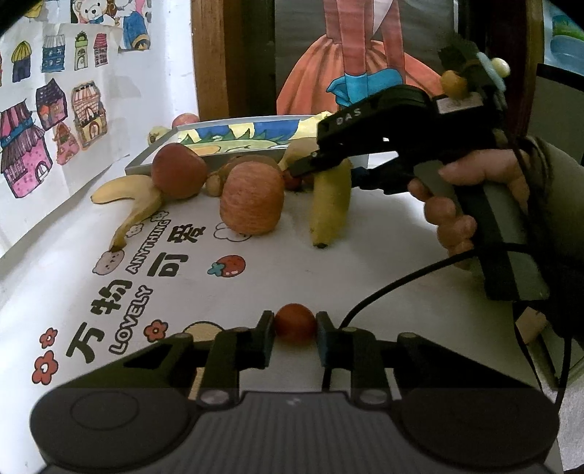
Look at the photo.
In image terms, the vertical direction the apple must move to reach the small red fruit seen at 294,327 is down.
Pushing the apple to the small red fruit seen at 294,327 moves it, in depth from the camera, closer
